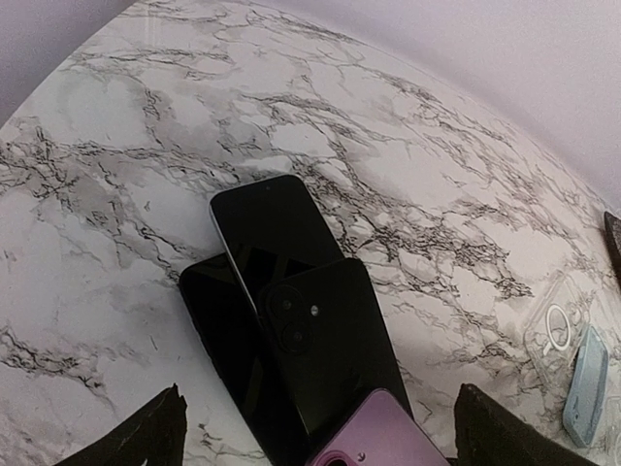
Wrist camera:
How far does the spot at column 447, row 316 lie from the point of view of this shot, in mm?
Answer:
approx. 250 mm
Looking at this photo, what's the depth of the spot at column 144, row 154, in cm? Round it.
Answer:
approx. 22 cm
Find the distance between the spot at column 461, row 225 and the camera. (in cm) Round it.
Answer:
approx. 30 cm
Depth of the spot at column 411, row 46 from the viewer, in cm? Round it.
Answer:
approx. 43 cm
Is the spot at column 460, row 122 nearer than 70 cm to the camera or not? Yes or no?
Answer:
yes
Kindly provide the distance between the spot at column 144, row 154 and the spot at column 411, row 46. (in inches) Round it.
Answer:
approx. 17 in
